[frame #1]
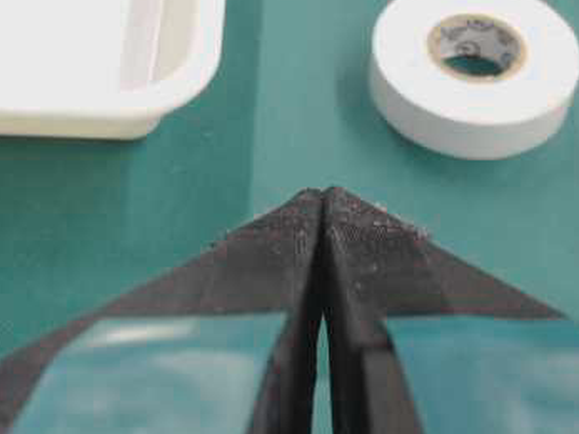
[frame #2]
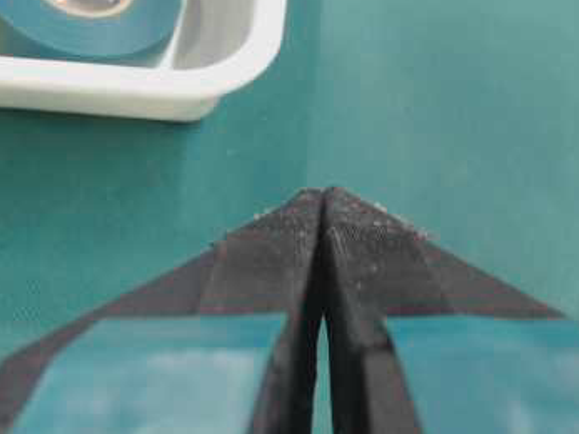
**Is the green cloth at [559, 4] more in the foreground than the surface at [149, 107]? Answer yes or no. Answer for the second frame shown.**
no

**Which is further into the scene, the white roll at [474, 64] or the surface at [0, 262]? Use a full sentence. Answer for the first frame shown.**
Depth comparison of the white roll at [474, 64] and the surface at [0, 262]: the farther is the white roll at [474, 64].

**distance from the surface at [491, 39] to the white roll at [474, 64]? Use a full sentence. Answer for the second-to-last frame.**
The distance from the surface at [491, 39] to the white roll at [474, 64] is 0.4 inches.

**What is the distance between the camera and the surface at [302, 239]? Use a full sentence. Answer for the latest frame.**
The surface at [302, 239] lies at roughly 4.7 inches from the camera.

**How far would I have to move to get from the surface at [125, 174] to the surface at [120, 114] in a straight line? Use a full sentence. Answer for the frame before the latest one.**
The surface at [125, 174] and the surface at [120, 114] sit about 1.1 inches from each other.

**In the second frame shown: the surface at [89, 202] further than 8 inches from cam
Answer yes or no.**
yes

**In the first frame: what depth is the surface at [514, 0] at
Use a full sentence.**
The surface at [514, 0] is at a depth of 14.5 inches.

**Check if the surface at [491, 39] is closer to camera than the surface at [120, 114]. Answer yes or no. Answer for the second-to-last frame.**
no

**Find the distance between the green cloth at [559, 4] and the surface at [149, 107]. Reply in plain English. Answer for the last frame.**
Straight-line distance, the green cloth at [559, 4] to the surface at [149, 107]: 6.2 inches.

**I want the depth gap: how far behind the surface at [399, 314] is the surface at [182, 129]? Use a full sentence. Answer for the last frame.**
The depth offset of the surface at [182, 129] relative to the surface at [399, 314] is 9.2 inches.

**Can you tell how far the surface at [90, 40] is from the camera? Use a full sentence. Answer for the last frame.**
Looking through the camera, the surface at [90, 40] is about 12.4 inches away.

